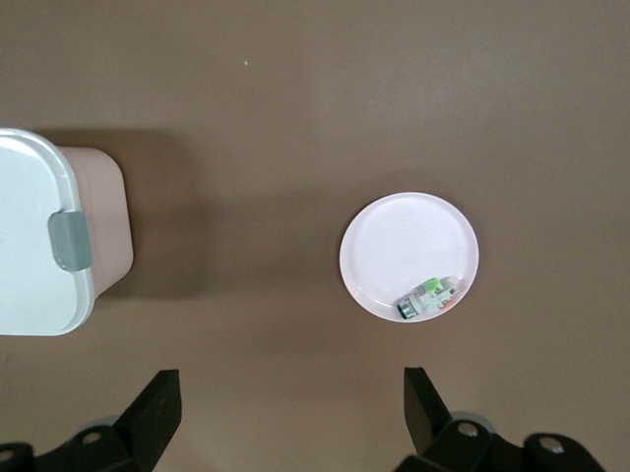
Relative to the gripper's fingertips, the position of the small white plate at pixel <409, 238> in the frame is higher.
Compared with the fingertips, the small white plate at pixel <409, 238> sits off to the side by 0.14 meters to the right.
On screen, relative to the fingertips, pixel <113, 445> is lower.
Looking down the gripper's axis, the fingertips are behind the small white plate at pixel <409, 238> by 0.36 meters.
